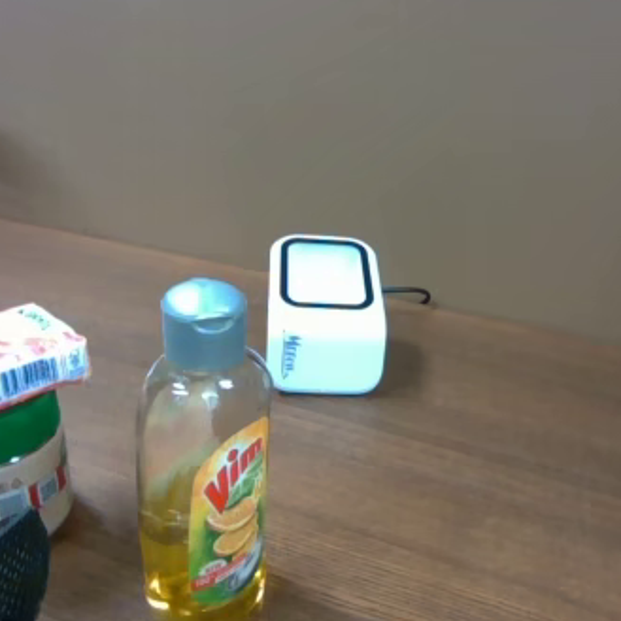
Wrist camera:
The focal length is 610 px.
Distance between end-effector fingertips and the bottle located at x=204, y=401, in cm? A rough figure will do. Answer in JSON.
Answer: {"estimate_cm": 14}
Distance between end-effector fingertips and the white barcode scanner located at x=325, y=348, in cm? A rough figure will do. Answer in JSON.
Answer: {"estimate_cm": 36}
